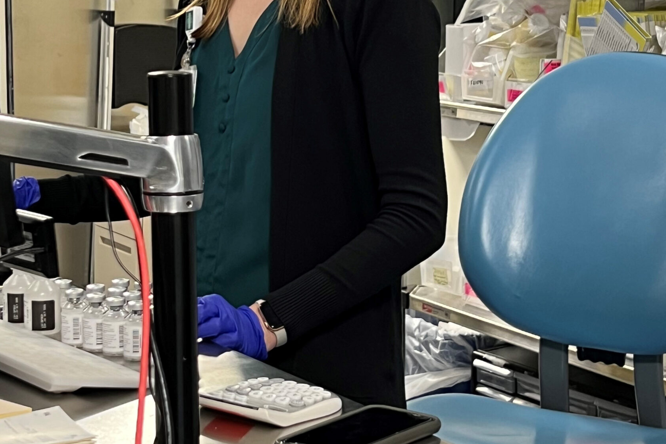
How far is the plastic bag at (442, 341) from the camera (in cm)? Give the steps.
Endpoints: (404, 343), (477, 343)
Physical span ≈ 16.6 cm
Span in pixels = 477 - 404 = 73 px
Focal length ≈ 1220 px
Distance = focal length × physical span / span in pixels = 1220 × 16.6 / 73 = 277.4 cm
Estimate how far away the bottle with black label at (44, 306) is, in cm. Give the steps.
Endpoints: (42, 276), (42, 334)
Physical span ≈ 6.8 cm
Span in pixels = 334 - 276 = 58 px
Distance = focal length × physical span / span in pixels = 1220 × 6.8 / 58 = 143.0 cm
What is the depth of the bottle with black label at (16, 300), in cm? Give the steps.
Endpoints: (19, 270), (9, 323)
Physical span ≈ 6.4 cm
Span in pixels = √((19 - 9)² + (323 - 270)²) = 54 px
Distance = focal length × physical span / span in pixels = 1220 × 6.4 / 54 = 144.6 cm
